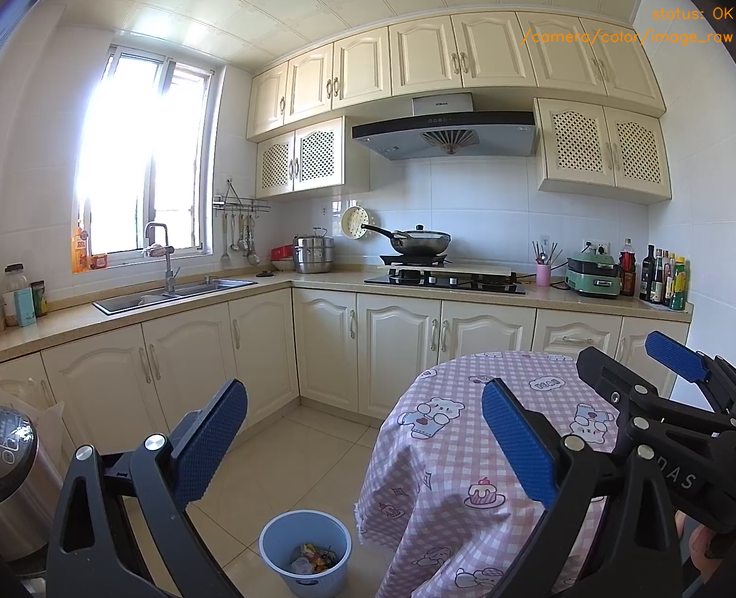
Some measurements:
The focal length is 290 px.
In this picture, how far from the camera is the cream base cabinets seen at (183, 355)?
About 97 cm
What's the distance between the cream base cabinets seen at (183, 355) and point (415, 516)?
About 101 cm
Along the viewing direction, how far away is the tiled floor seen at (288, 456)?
About 123 cm
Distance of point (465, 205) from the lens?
About 160 cm
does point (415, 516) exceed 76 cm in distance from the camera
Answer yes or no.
No
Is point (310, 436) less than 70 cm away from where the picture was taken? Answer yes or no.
No
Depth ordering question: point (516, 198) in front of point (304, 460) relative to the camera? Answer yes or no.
No
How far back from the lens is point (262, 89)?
About 161 cm
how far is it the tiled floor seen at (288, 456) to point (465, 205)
About 164 cm
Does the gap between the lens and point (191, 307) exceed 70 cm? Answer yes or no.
Yes
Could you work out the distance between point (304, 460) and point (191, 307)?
About 84 cm
